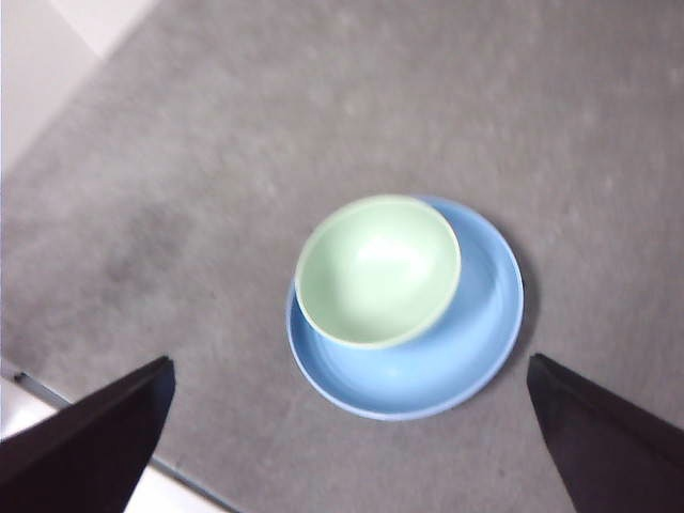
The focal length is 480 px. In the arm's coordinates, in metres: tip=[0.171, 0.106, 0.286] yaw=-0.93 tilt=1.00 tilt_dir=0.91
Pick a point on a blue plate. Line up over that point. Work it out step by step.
Blue plate: pixel (419, 378)
Going straight down, the gripper lands at: (492, 496)
Offset right in the picture ~ -0.043 m
Offset up in the picture ~ 0.084 m
Picture right, in the arm's axes = (cos(yaw), sin(yaw)) = (cos(-0.93), sin(-0.93)) = (0.598, -0.802)
Picture up, in the arm's axes = (-sin(yaw), cos(yaw)) = (0.802, 0.598)
Move = offset right * picture right + offset up * picture up = -0.043 * (0.598, -0.802) + 0.084 * (0.802, 0.598) = (0.042, 0.085) m
Target = tip + move = (0.171, 0.106) + (0.042, 0.085) = (0.213, 0.191) m
Length of the move = sqrt(0.042**2 + 0.085**2) = 0.095 m
Already lined up (within 0.02 m)? 0.095 >= 0.02, so no
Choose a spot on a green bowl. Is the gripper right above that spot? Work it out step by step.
Green bowl: pixel (378, 266)
Going straight down, the gripper lands at: (492, 496)
Offset right in the picture ~ -0.072 m
Offset up in the picture ~ 0.192 m
Picture right, in the arm's axes = (cos(yaw), sin(yaw)) = (cos(-0.93), sin(-0.93)) = (0.598, -0.802)
Picture up, in the arm's axes = (-sin(yaw), cos(yaw)) = (0.802, 0.598)
Move = offset right * picture right + offset up * picture up = -0.072 * (0.598, -0.802) + 0.192 * (0.802, 0.598) = (0.111, 0.173) m
Target = tip + move = (0.171, 0.106) + (0.111, 0.173) = (0.282, 0.279) m
Length of the move = sqrt(0.111**2 + 0.173**2) = 0.206 m
Lined up (within 0.02 m)? 0.206 >= 0.02, so no
